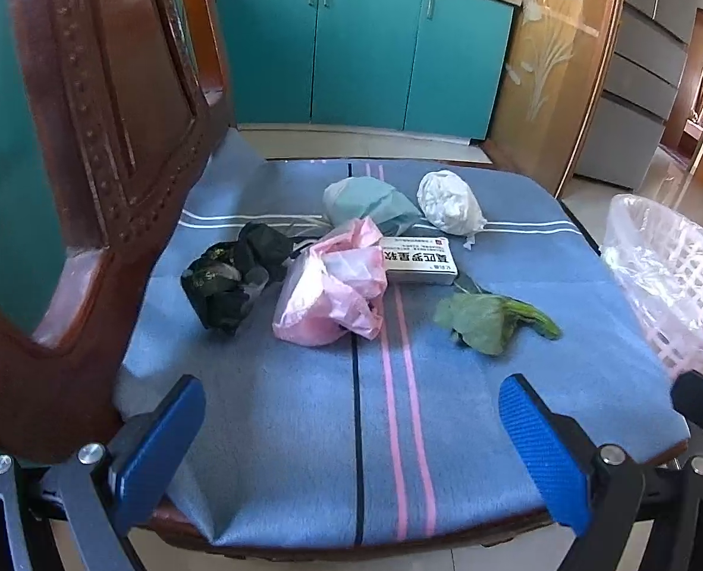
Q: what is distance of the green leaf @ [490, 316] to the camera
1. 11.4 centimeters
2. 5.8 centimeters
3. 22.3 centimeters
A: 3
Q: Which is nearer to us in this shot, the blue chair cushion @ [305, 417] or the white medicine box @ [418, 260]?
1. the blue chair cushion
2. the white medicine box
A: 1
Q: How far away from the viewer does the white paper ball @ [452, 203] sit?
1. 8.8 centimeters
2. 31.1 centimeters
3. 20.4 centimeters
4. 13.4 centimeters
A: 2
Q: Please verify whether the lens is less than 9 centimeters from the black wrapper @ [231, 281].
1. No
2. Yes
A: 1
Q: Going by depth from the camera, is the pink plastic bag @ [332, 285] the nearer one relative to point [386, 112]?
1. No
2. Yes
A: 2
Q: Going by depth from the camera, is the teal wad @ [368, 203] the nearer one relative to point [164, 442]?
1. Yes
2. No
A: 2
